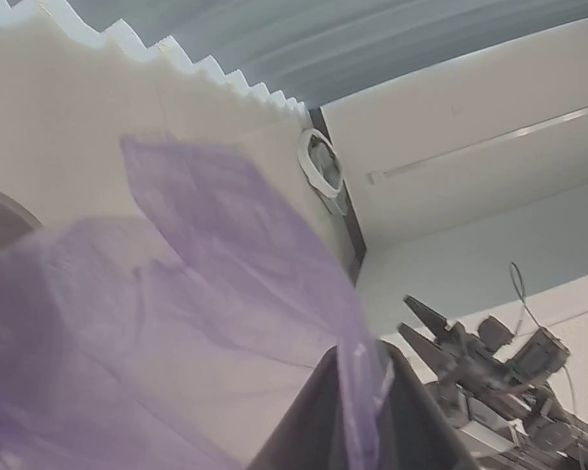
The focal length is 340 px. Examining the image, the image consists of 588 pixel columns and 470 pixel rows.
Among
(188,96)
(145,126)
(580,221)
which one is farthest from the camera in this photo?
(580,221)

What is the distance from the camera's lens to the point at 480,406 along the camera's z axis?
37.7 centimetres

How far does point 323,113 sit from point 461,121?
921 millimetres

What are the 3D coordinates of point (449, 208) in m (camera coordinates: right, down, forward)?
(1.021, -0.153, 2.064)

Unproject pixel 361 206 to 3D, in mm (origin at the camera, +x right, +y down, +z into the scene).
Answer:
(454, -187, 2248)

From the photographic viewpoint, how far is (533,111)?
1.695 m

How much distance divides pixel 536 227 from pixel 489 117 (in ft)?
2.580

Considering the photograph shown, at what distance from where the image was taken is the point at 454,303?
49.46 inches

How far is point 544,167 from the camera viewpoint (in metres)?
1.779

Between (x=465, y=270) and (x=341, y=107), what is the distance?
129.8 centimetres

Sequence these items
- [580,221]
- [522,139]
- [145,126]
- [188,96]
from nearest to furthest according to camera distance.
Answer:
[145,126] < [188,96] < [580,221] < [522,139]

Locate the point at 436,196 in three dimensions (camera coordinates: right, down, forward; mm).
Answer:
(933, -233, 2070)

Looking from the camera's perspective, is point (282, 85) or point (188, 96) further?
point (282, 85)

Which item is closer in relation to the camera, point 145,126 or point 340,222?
point 145,126

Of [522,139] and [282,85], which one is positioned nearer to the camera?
[282,85]

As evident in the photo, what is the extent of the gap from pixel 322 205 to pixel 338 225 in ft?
0.723

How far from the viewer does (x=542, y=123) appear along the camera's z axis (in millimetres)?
1699

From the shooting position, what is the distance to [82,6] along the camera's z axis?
1.868 ft

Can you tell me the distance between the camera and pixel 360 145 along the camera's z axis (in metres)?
2.131

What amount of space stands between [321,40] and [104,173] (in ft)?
2.809

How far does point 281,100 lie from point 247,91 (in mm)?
386

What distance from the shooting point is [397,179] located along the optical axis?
2.120 m

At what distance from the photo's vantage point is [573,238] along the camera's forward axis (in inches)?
48.27
